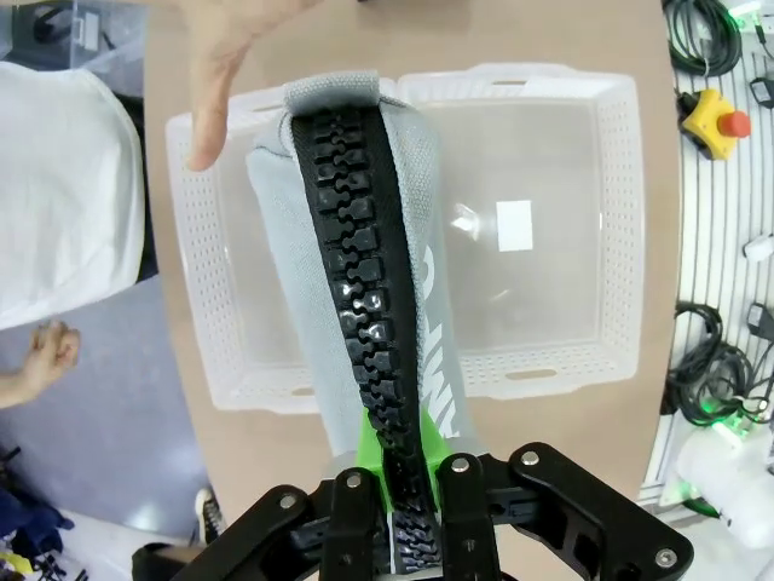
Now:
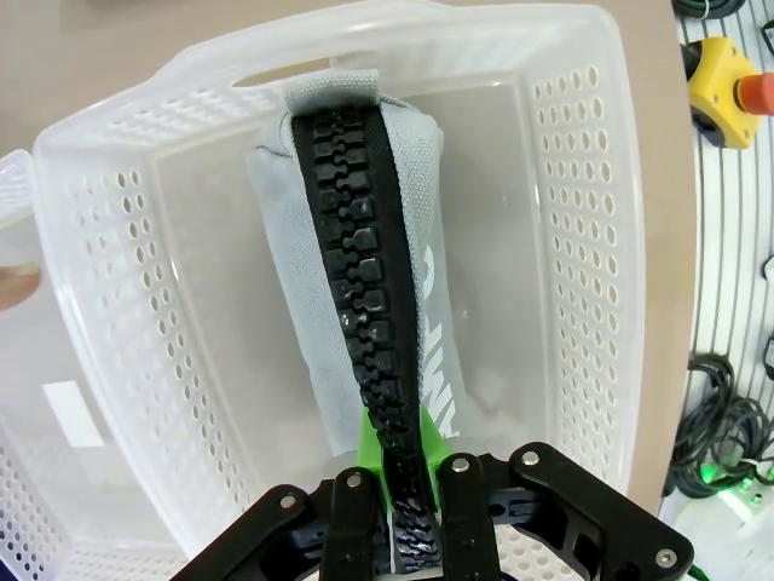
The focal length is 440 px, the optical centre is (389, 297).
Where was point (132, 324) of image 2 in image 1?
hidden
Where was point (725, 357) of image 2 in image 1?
[716, 310]
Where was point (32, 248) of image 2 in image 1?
hidden
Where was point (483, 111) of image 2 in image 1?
[575, 116]
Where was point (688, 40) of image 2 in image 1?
[694, 90]
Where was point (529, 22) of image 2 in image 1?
[601, 80]
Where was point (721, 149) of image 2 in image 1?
[712, 161]
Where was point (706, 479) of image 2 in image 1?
[705, 410]
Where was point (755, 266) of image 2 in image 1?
[737, 247]
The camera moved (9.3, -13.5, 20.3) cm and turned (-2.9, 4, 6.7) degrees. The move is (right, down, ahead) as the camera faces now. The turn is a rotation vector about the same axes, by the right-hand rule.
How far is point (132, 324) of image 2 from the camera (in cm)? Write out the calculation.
Same point in image 1: hidden, so can't triangulate
Depth by eye ≈ 16.9 cm
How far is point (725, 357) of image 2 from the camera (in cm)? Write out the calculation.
Same point in image 1: (716, 310)
Lens distortion: too large to triangulate
Depth by eye ≈ 39.3 cm
